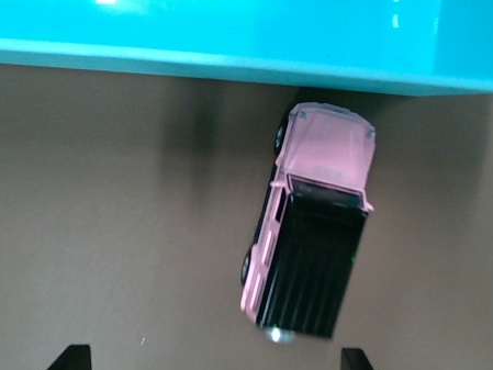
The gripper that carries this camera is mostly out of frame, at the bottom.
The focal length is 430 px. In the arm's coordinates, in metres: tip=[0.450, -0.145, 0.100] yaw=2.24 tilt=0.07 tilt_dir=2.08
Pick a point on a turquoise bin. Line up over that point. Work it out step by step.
Turquoise bin: at (223, 3)
Where the gripper would land: (216, 276)
Error right in the picture ≈ 0.007 m
Error up in the picture ≈ 0.164 m
Picture right, in the arm's axes = (cos(yaw), sin(yaw)) = (cos(2.24), sin(2.24)) = (-0.620, 0.784)
Picture up, in the arm's axes = (-sin(yaw), cos(yaw)) = (-0.784, -0.620)
Move = error right · picture right + error up · picture up = 0.007 · (-0.620, 0.784) + 0.164 · (-0.784, -0.620) = (-0.133, -0.096) m
Target = tip + move = (0.450, -0.145) + (-0.133, -0.096) = (0.317, -0.241) m
Distance to move = √((-0.133)² + (-0.096)²) = 0.164 m
Lined up before the move (within 0.02 m)? 0.164 ≥ 0.02, so no
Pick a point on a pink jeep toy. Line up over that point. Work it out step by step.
Pink jeep toy: at (310, 230)
Where the gripper would land: (216, 276)
Error right in the picture ≈ 0.048 m
Error up in the picture ≈ 0.038 m
Picture right, in the arm's axes = (cos(yaw), sin(yaw)) = (cos(2.24), sin(2.24)) = (-0.620, 0.784)
Picture up, in the arm's axes = (-sin(yaw), cos(yaw)) = (-0.784, -0.620)
Move = error right · picture right + error up · picture up = 0.048 · (-0.620, 0.784) + 0.038 · (-0.784, -0.620) = (-0.060, 0.014) m
Target = tip + move = (0.450, -0.145) + (-0.060, 0.014) = (0.390, -0.131) m
Distance to move = √((-0.060)² + 0.014²) = 0.062 m
Lined up before the move (within 0.02 m)? 0.062 ≥ 0.02, so no
